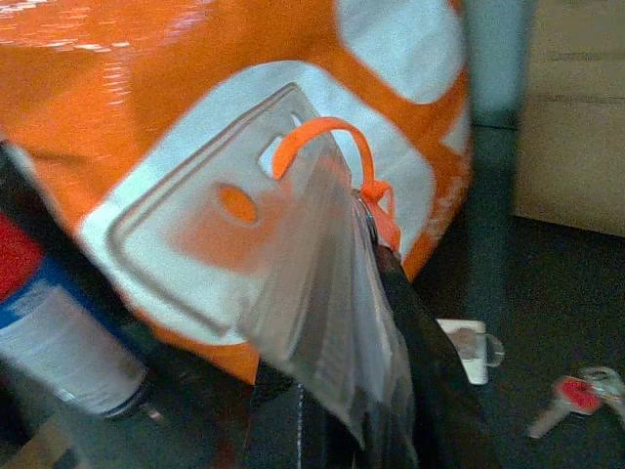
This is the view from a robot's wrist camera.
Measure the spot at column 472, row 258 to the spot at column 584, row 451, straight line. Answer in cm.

16.1 cm

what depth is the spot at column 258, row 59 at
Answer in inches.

6.8 in

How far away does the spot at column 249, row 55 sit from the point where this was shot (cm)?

16.9 cm

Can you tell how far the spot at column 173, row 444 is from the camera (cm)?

30.4 cm

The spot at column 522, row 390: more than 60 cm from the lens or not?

No

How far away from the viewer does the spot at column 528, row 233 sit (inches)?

14.1 in

